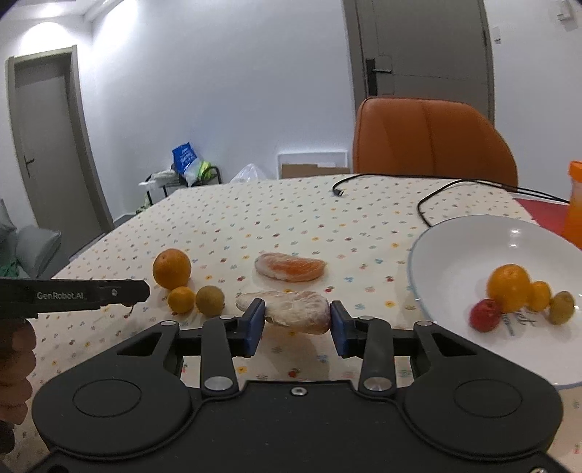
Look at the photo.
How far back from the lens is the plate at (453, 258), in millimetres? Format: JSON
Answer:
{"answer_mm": 220}
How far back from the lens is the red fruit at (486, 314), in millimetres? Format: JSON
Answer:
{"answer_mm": 152}
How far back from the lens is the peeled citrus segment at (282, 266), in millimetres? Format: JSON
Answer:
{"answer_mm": 245}
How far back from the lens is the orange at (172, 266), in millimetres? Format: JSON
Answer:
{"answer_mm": 242}
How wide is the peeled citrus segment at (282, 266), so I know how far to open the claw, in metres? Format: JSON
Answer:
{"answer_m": 0.024}
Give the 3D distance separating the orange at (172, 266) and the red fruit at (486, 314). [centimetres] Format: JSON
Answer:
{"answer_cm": 26.9}
